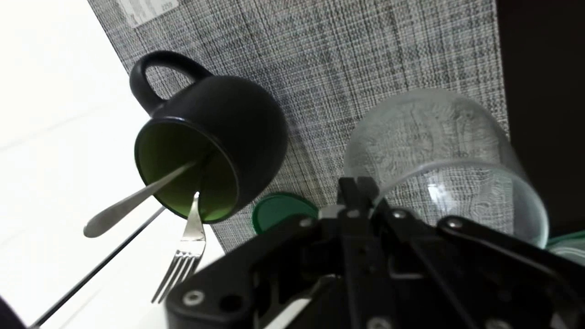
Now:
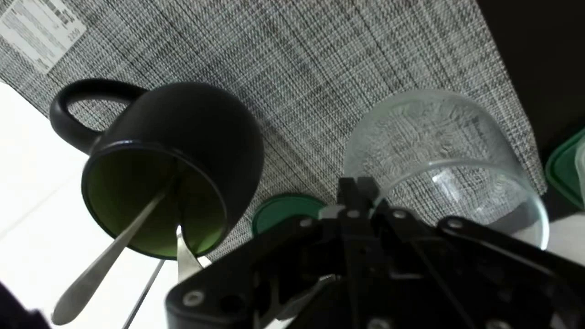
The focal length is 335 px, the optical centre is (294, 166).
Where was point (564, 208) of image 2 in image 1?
hidden
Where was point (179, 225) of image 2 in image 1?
[198, 191]
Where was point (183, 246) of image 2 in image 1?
[195, 209]
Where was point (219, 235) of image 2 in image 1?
[227, 212]
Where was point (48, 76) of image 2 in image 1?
[135, 30]
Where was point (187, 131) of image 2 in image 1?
[229, 124]
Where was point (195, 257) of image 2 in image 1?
[201, 223]
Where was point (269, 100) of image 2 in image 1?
[305, 113]
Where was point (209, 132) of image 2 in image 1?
[246, 130]
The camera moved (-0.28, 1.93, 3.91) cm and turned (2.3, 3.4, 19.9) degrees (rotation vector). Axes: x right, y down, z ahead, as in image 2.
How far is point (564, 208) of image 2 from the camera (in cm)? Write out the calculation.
Same point in image 1: hidden, so can't triangulate
Depth ~ 30.2 cm
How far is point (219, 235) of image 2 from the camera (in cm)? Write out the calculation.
Same point in image 1: (227, 212)
Lens distortion: small
Corrected for the turn = (227, 212) rotated by (-2.3, -3.4, -19.9) degrees = (228, 250)
Disparity in y = 250 - 235 = 15 px
Pixels from centre = 250 - 166 = 84 px
Depth = (focal length * move down - pixels from centre * move ahead) / disparity = (335 * 1.93 - 84 * 3.91) / 15 = (646.55 - 328.44) / 15 = 318.11 / 15 = 21.2 cm
